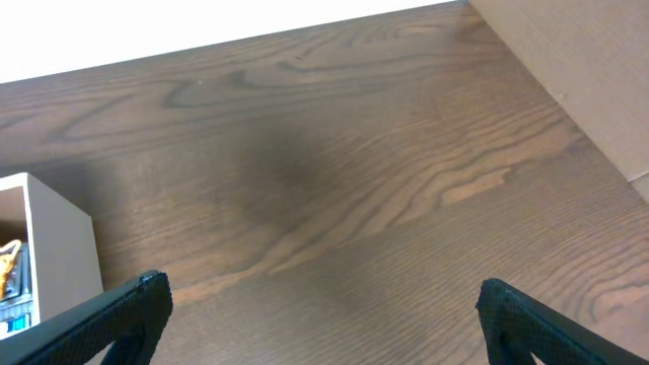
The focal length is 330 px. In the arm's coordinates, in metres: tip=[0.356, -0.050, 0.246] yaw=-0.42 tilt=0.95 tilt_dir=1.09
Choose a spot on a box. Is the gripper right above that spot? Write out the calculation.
Box: at (42, 219)
Spot straight below the gripper: (301, 349)
Gap right in the picture ≈ -0.211 m
Gap up in the picture ≈ 0.084 m
Picture right, in the arm's axes = (cos(yaw), sin(yaw)) = (cos(-0.42), sin(-0.42)) = (0.913, -0.408)
Picture up, in the arm's axes = (-sin(yaw), cos(yaw)) = (0.408, 0.913)
Move = gap right × picture right + gap up × picture up = -0.211 × (0.913, -0.408) + 0.084 × (0.408, 0.913) = (-0.158, 0.163) m
Goal = tip + move = (0.356, -0.050) + (-0.158, 0.163) = (0.198, 0.113) m
Distance to move = √((-0.158)² + 0.163²) = 0.227 m
Lined up (within 0.02 m)? 0.227 ≥ 0.02, so no
